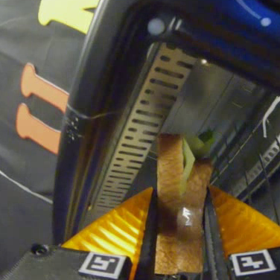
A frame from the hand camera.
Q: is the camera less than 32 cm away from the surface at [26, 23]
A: Nope.
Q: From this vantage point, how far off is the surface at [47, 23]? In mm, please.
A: 613
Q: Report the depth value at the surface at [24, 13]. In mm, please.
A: 625
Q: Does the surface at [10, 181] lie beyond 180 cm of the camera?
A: Nope.
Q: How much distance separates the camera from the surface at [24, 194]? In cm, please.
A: 98.9
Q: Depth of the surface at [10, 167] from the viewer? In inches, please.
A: 39.4
